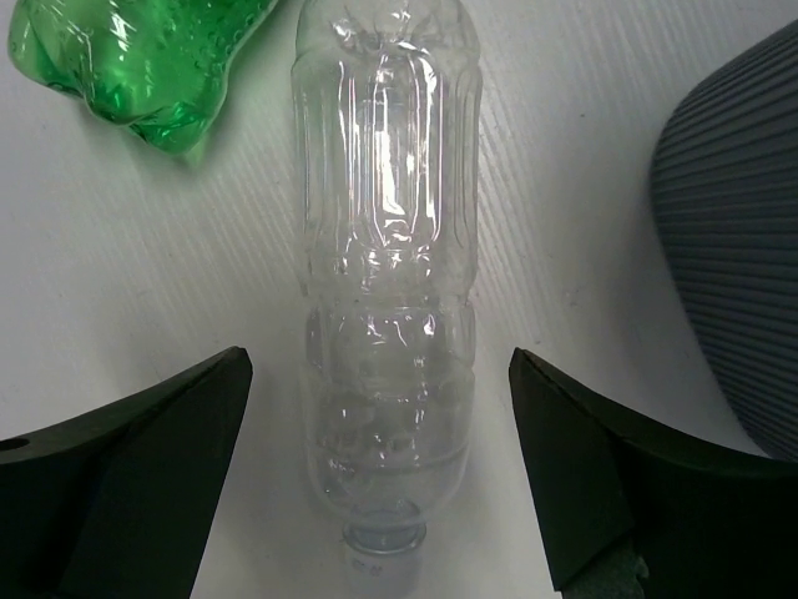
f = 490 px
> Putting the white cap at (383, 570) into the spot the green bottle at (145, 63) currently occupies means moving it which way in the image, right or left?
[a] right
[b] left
b
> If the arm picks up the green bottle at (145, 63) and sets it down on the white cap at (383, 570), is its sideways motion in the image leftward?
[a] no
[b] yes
a
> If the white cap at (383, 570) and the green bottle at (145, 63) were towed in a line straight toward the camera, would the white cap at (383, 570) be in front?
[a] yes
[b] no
b
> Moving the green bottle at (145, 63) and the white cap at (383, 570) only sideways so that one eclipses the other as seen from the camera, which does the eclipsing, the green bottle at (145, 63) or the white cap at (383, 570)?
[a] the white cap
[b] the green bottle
b
